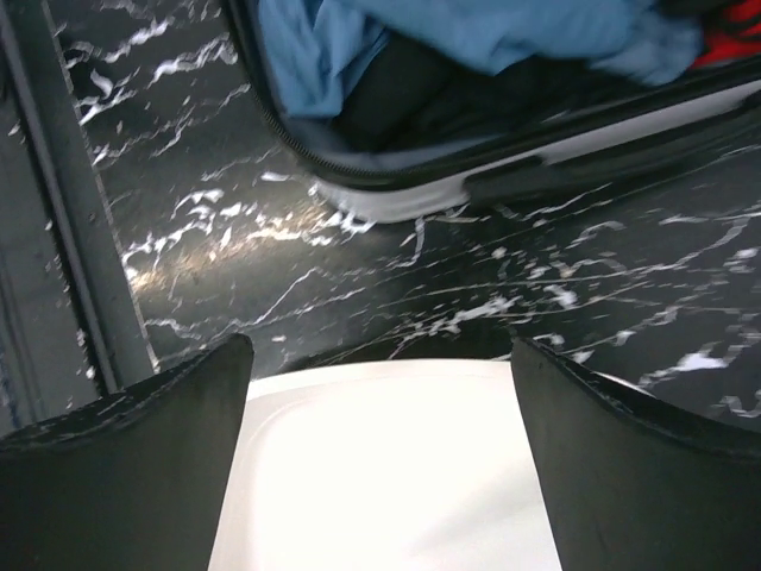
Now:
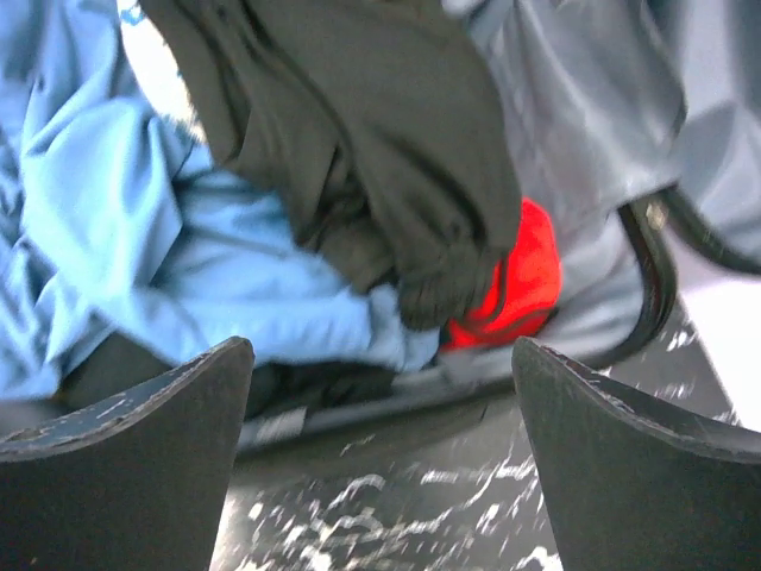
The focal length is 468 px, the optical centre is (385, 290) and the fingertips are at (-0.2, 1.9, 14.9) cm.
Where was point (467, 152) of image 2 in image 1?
out of view
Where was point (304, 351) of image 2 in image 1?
[565, 40]
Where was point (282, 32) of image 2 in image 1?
out of view
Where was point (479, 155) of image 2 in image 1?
out of view
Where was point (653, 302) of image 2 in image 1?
out of view
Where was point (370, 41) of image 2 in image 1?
out of view
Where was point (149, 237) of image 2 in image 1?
out of view
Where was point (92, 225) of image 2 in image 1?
out of view
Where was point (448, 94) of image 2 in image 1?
out of view
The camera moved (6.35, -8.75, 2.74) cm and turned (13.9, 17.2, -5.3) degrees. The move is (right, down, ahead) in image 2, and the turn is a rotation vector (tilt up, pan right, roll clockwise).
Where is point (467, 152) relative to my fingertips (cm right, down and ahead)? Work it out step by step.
In image 1: out of view, so can't triangulate
Depth ≈ 26.4 cm
Right of the camera = (x - centre x) · depth / focal length = (467 - 385) · 26.4 / 468 = 4.6 cm
Down from the camera = (y - centre y) · depth / focal length = (152 - 290) · 26.4 / 468 = -7.8 cm
Offset = (right, down, depth) - fingertips = (4.6, -7.8, 26.4) - (-0.2, 1.9, 14.9) = (4.8, -9.7, 11.5) cm
Between the fingers? no
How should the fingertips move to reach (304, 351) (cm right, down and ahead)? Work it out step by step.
In image 1: (565, 40)
Lens distortion: small
Without the rotation = (565, 40) rotated by (-13.9, -17.2, 5.3) degrees = (422, 192)
Parallax in y = 192 - 351 = -159 px
Pixels from centre = 192 - 290 = -98 px
Depth = (focal length · move down - pixels from centre · move ahead) / parallax = (468 · (-8.75) - (-98) · 2.74) / (-159) = (-4095 - (-268.52)) / (-159) = -3826.48 / (-159) = 24.1 cm
Right of the camera = (x - centre x) · depth / focal length = (304 - 385) · 24.1 / 468 = -4.2 cm
Down from the camera = (y - centre y) · depth / focal length = (351 - 290) · 24.1 / 468 = 3.1 cm
Offset = (right, down, depth) - fingertips = (-4.2, 3.1, 24.1) - (-0.2, 1.9, 14.9) = (-4.0, 1.2, 9.2) cm
Between the fingers? no
